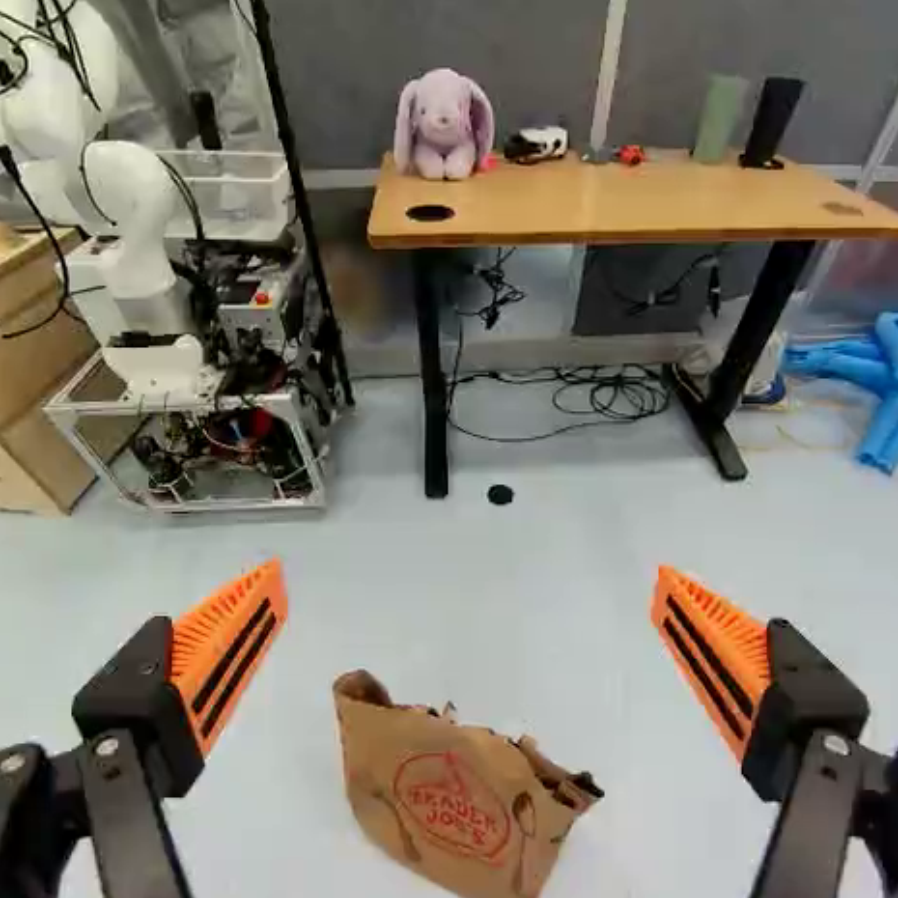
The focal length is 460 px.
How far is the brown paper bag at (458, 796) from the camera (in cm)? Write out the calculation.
Physical size ≈ 34.5 cm
Opposite edges: (336, 726), (557, 853)
Size in pixels = √((557 - 336)² + (853 - 726)²) = 255 px
Distance from the camera = focal length · physical size / size in pixels = 460 · 34.5 / 255 = 62.2 cm
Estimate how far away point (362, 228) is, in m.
1.338
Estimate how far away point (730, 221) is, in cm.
85.0
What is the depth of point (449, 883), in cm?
73.5
